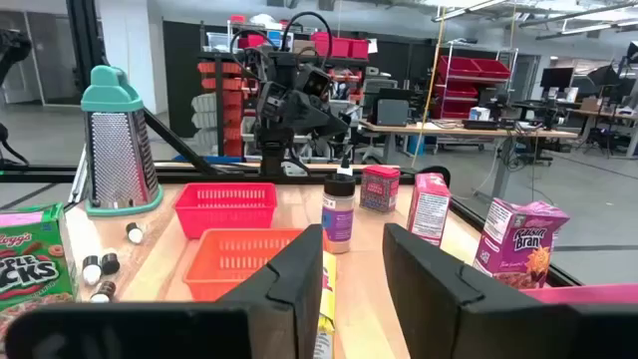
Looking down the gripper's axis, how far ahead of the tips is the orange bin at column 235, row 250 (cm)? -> 25.7
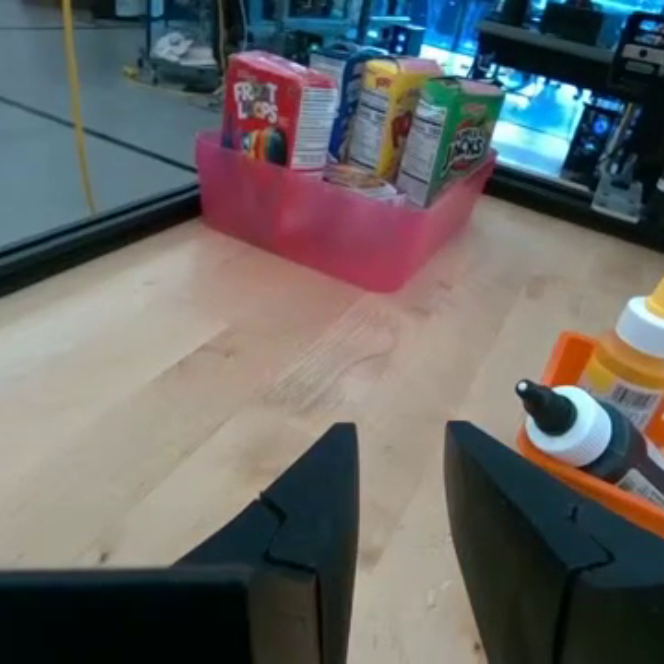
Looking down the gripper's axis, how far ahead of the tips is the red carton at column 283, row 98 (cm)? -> 34.0
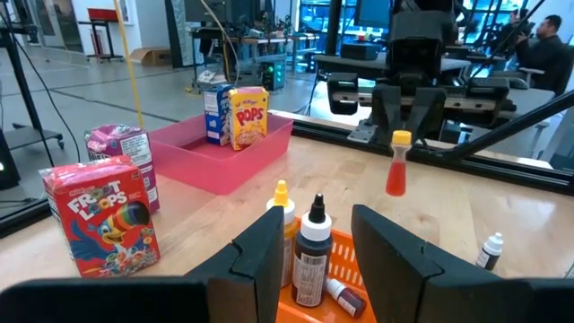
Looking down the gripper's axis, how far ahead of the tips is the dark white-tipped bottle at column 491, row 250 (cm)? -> 18.9
